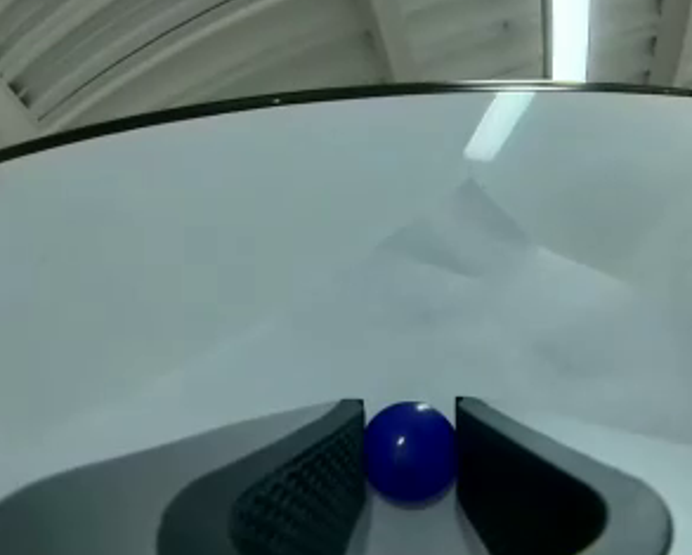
Prompt: Which one is farther, camera-wise: the spot at pixel <381, 395> or the magnet near <409, 456>?
Response: spot at pixel <381, 395>

Prompt: Which is nearest the camera out of the spot at pixel <636, 341> and the spot at pixel <225, 86>?
Response: spot at pixel <636, 341>

Prompt: Range to the spot at pixel <542, 310>, in inches? Digits only.
Response: 4.9

Prompt: Depth estimate for the spot at pixel <142, 98>, please. Measure in inches. Digits only.
Response: 49.7

